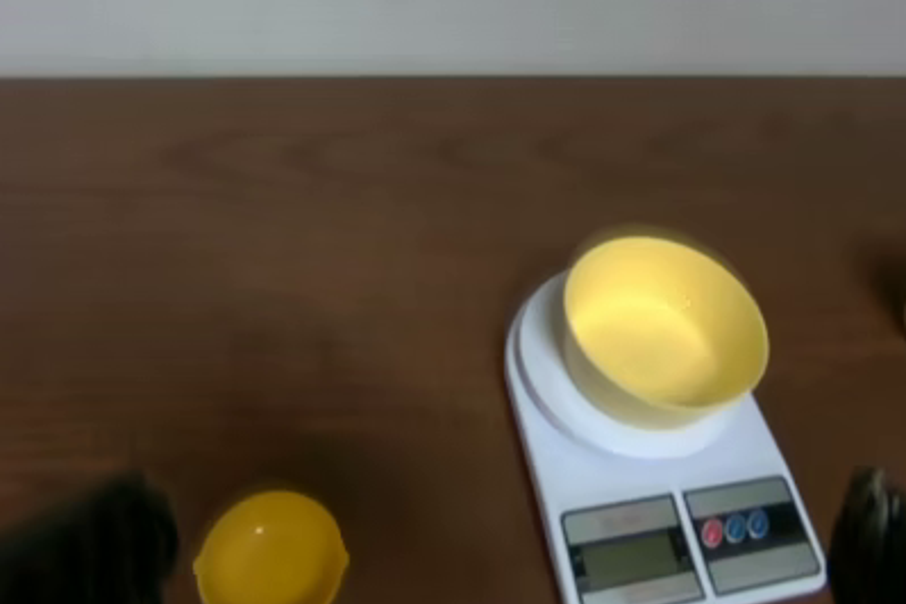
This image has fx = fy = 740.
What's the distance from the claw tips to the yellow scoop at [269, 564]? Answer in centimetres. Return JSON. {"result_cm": 30.9}
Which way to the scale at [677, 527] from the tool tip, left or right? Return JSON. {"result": "right"}
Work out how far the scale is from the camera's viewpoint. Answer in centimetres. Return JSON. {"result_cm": 39.9}
